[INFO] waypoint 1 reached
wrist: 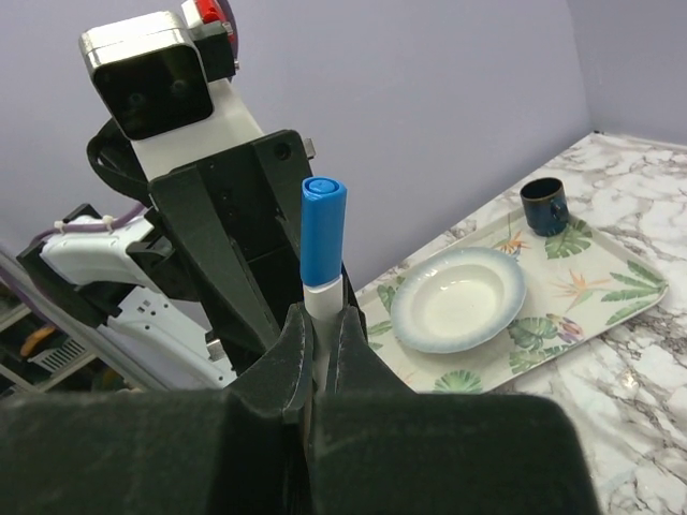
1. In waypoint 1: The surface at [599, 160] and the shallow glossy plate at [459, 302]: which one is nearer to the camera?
the shallow glossy plate at [459, 302]
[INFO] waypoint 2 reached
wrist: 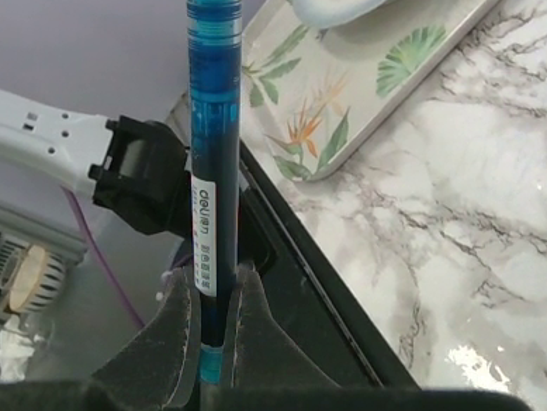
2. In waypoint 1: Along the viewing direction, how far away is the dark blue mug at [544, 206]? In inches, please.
25.7 inches
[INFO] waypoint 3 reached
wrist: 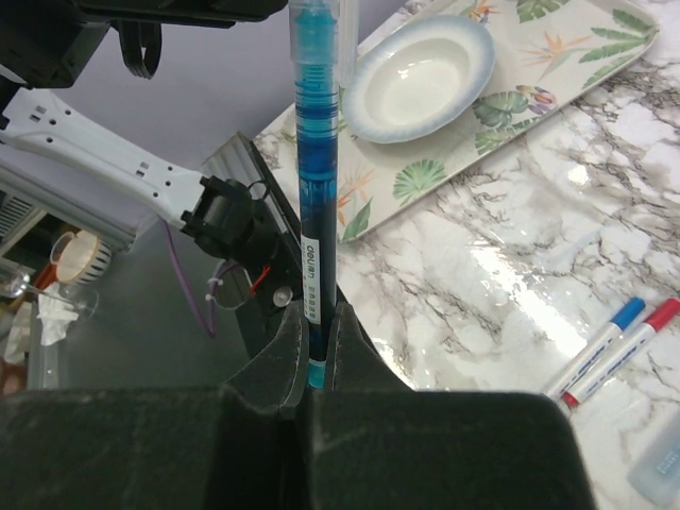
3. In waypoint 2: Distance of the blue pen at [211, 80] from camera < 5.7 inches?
yes
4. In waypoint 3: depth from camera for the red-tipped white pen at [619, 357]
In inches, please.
13.5 inches
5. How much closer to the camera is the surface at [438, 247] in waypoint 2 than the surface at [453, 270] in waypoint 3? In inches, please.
3.5 inches
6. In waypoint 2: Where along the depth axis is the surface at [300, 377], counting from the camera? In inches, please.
3.1 inches
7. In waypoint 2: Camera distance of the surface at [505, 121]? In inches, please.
14.5 inches
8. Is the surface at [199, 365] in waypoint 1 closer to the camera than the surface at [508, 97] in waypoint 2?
no
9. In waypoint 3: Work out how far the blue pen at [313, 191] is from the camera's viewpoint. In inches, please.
4.0 inches
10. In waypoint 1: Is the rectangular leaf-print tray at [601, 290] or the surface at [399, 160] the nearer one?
the rectangular leaf-print tray at [601, 290]
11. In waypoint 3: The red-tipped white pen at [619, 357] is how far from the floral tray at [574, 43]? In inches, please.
14.9 inches
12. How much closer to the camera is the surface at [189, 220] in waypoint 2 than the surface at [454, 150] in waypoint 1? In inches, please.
12.1 inches
